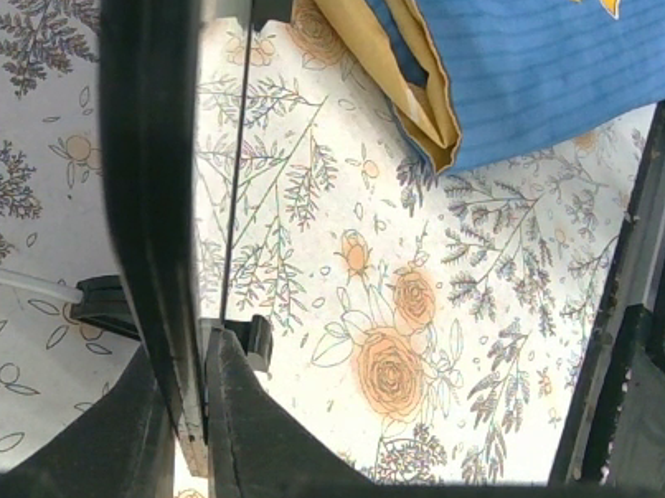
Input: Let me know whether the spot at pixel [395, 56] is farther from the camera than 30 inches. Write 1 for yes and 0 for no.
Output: 0
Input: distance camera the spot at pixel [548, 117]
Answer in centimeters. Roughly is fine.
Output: Approximately 45 centimeters
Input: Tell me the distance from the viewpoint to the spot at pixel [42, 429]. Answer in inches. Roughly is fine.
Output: Approximately 8 inches
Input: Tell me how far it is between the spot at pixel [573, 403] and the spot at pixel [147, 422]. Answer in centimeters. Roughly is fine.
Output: Approximately 35 centimeters
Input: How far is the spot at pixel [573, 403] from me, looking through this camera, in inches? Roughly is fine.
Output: Approximately 16 inches
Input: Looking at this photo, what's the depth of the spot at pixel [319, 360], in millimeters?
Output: Approximately 293 millimeters
